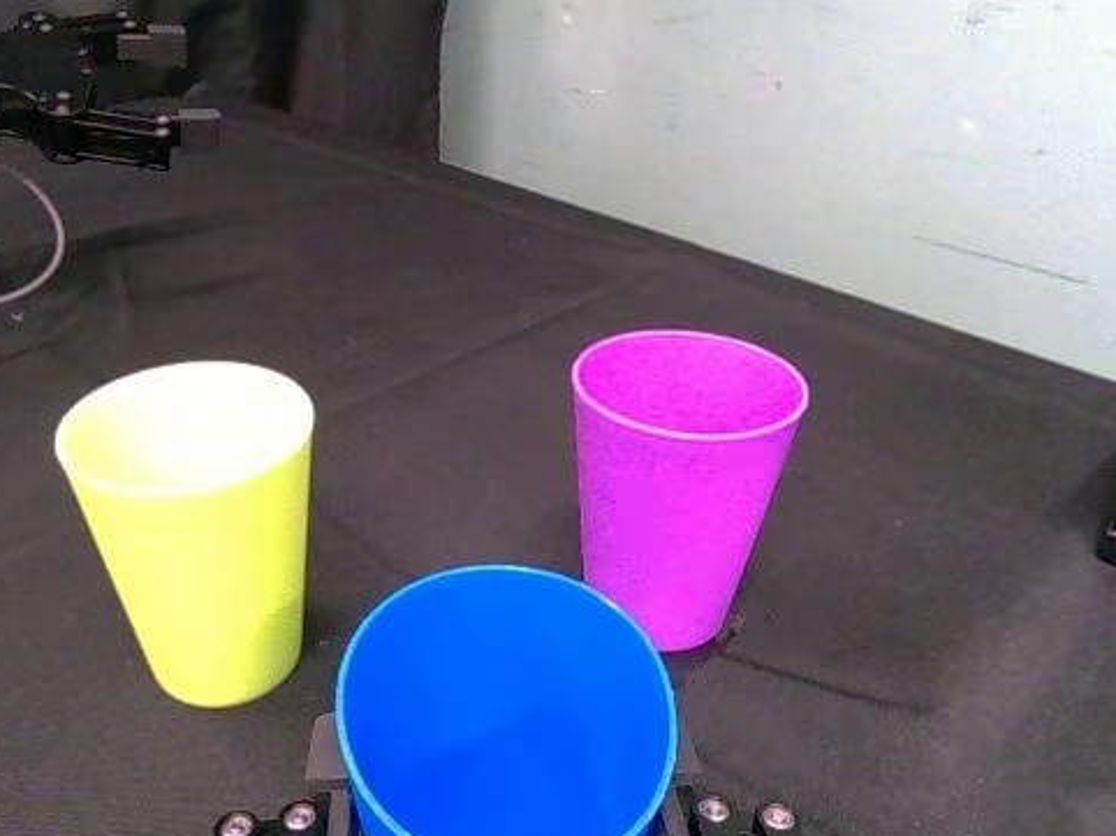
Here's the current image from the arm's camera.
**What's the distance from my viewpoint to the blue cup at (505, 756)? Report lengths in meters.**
That's 0.187 m.

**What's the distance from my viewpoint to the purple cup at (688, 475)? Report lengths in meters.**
That's 0.230 m.

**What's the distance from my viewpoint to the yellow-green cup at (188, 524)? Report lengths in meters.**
That's 0.209 m.

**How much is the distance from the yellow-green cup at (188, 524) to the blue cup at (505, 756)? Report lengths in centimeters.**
About 8.7 cm, straight-line.

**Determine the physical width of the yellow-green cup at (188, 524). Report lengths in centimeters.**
It measures about 5.4 cm.

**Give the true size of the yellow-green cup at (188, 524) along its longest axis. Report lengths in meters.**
Approximately 0.094 m.

